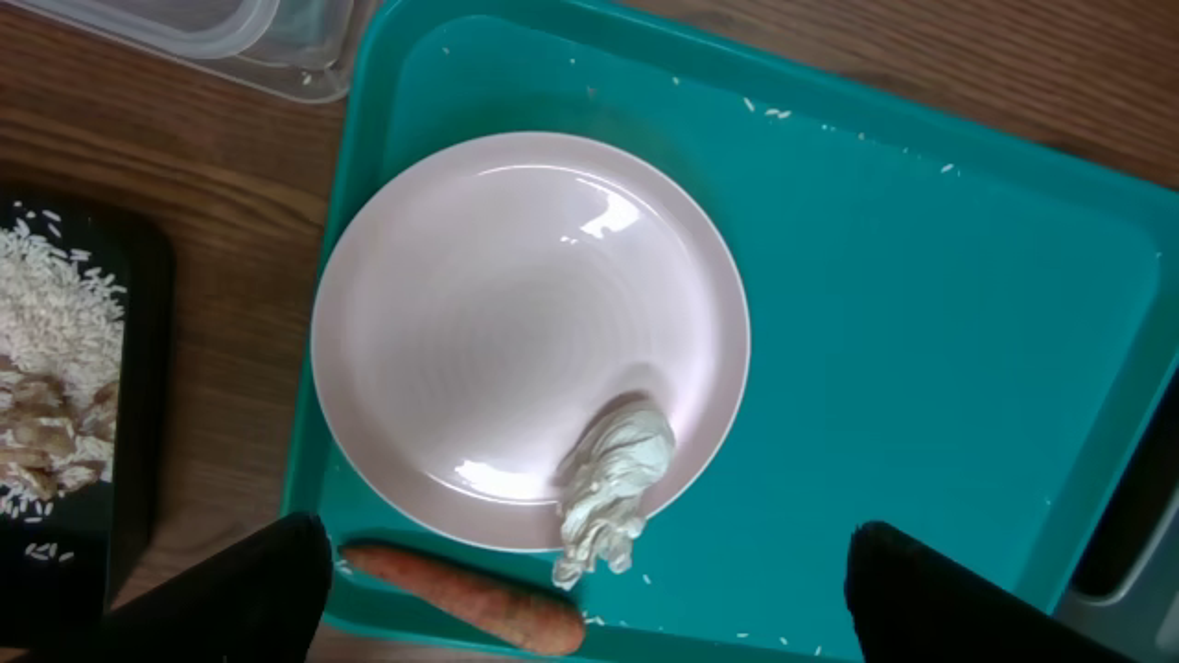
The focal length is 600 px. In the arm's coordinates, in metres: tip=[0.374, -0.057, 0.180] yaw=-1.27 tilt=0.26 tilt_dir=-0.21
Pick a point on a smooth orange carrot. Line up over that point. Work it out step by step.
Smooth orange carrot: at (535, 619)
Going straight down, the gripper lands at: (539, 316)
Error right in the picture ≈ -0.004 m
Error up in the picture ≈ -0.147 m
Picture right, in the arm's axes = (cos(yaw), sin(yaw)) = (cos(-1.27), sin(-1.27)) = (0.296, -0.955)
Picture up, in the arm's axes = (-sin(yaw), cos(yaw)) = (0.955, 0.296)
Move = error right × picture right + error up × picture up = -0.004 × (0.296, -0.955) + (-0.147) × (0.955, 0.296) = (-0.142, -0.040) m
Target = tip + move = (0.374, -0.057) + (-0.142, -0.040) = (0.232, -0.097) m
Length of the move = √((-0.142)² + (-0.040)²) = 0.148 m
Lined up before the move (within 0.02 m)? 0.148 ≥ 0.02, so no
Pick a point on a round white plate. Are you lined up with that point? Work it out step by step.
Round white plate: at (529, 295)
Going straight down, the gripper lands at: (539, 316)
Error right in the picture ≈ -0.003 m
Error up in the picture ≈ 0.009 m
Picture right, in the arm's axes = (cos(yaw), sin(yaw)) = (cos(-1.27), sin(-1.27)) = (0.296, -0.955)
Picture up, in the arm's axes = (-sin(yaw), cos(yaw)) = (0.955, 0.296)
Move = error right × picture right + error up × picture up = -0.003 × (0.296, -0.955) + 0.009 × (0.955, 0.296) = (0.008, 0.006) m
Target = tip + move = (0.374, -0.057) + (0.008, 0.006) = (0.382, -0.051) m
Length of the move = √(0.008² + 0.006²) = 0.010 m
Lined up (within 0.02 m)? 0.010 < 0.02, so yes
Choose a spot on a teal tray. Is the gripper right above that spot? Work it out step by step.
Teal tray: at (955, 256)
Going straight down, the gripper lands at: (539, 316)
Error right in the picture ≈ 0.202 m
Error up in the picture ≈ 0.026 m
Picture right, in the arm's axes = (cos(yaw), sin(yaw)) = (cos(-1.27), sin(-1.27)) = (0.296, -0.955)
Picture up, in the arm's axes = (-sin(yaw), cos(yaw)) = (0.955, 0.296)
Move = error right × picture right + error up × picture up = 0.202 × (0.296, -0.955) + 0.026 × (0.955, 0.296) = (0.085, -0.185) m
Target = tip + move = (0.374, -0.057) + (0.085, -0.185) = (0.459, -0.242) m
Length of the move = √(0.085² + (-0.185)²) = 0.204 m
Lined up (within 0.02 m)? 0.204 ≥ 0.02, so no
